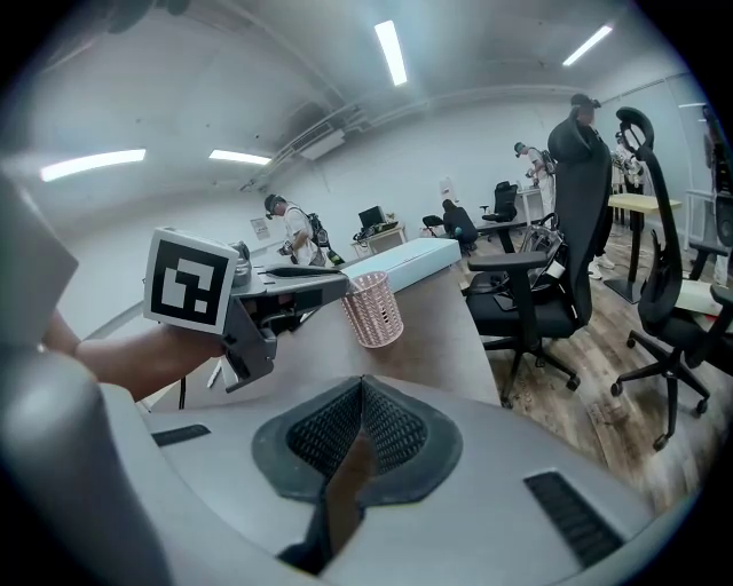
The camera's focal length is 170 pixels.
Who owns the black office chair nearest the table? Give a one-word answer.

Unknown

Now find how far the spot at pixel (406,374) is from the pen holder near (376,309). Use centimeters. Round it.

10 cm

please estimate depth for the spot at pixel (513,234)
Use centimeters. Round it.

268 cm

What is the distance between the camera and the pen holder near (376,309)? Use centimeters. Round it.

24 cm

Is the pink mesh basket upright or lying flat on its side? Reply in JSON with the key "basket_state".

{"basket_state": "upright"}

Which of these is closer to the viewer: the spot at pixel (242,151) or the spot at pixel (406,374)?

the spot at pixel (406,374)

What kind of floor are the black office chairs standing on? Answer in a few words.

A wood-look floor

